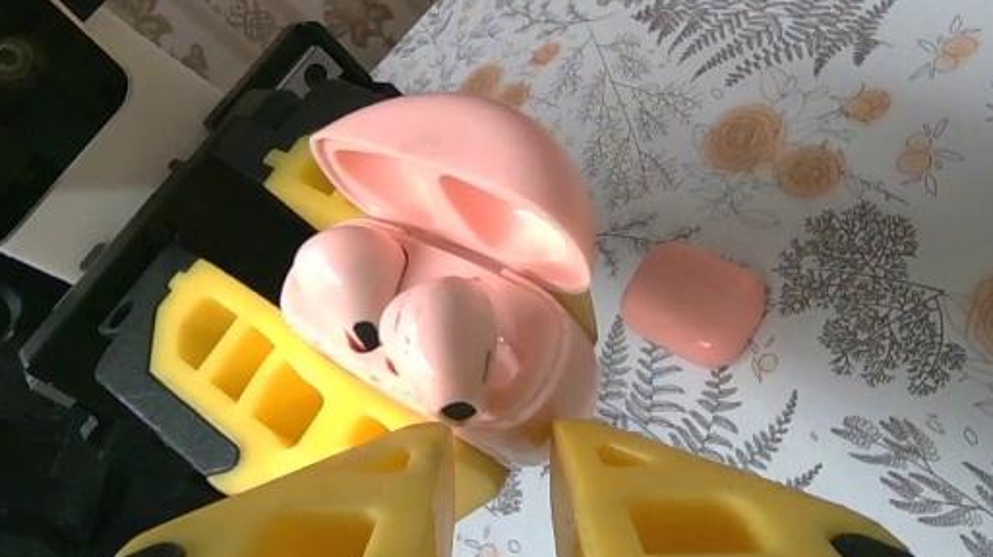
- TCP approach offset of the coral-pink rounded-square plastic charging case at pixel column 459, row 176: 15 millimetres
- end effector lateral offset to the coral-pink rounded-square plastic charging case: left by 5 millimetres
